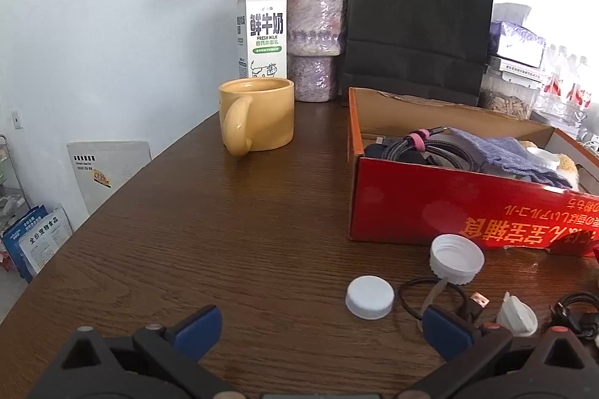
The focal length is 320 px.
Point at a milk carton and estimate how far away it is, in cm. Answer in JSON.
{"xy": [262, 5], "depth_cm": 41.6}
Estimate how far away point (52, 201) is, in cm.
102.7
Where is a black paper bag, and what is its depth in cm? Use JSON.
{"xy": [419, 11], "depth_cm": 43.5}
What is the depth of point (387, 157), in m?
0.276
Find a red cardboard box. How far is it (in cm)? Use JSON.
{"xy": [400, 202], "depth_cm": 21.5}
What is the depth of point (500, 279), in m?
0.214
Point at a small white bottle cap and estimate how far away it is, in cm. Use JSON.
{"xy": [370, 295], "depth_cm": 18.9}
